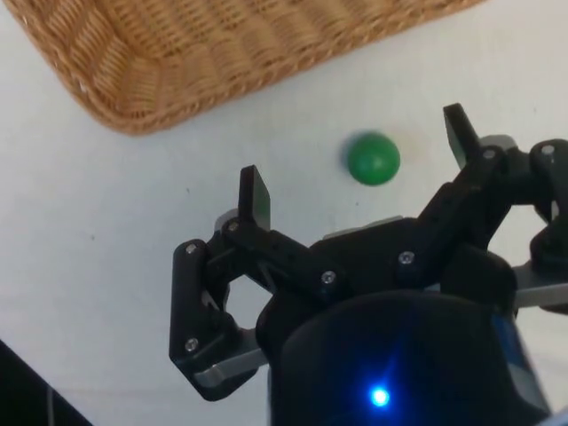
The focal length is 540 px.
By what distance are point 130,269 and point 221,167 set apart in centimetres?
15.9

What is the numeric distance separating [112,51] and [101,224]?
0.616ft

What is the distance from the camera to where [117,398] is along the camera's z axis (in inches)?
27.14

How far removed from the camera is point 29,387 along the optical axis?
745mm

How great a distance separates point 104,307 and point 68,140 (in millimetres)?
205

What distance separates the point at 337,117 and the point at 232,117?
8.6 centimetres

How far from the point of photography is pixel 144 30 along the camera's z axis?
0.386 m

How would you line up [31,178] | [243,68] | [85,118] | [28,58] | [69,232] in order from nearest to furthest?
[243,68] → [28,58] → [85,118] → [31,178] → [69,232]

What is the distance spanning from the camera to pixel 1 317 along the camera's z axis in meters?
0.593

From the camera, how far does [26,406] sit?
0.780 metres

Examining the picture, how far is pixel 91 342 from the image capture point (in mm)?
620

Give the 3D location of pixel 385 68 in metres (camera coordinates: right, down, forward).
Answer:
(0.077, -0.119, 0.418)

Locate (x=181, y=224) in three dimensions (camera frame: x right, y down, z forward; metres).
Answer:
(-0.099, 0.001, 0.513)

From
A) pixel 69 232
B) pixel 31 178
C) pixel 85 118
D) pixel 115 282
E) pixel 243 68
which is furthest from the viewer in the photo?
pixel 115 282

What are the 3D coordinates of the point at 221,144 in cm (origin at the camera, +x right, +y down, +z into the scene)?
(-5.5, -6.7, 45.9)

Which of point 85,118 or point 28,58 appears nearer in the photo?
point 28,58

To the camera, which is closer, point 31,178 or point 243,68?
point 243,68

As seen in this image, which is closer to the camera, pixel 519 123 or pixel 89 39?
pixel 89 39

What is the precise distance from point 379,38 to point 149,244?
303 millimetres

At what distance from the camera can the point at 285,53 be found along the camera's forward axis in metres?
0.351

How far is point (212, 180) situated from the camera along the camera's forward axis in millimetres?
482

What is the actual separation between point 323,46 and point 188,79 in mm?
99

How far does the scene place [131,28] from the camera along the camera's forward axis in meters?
0.386
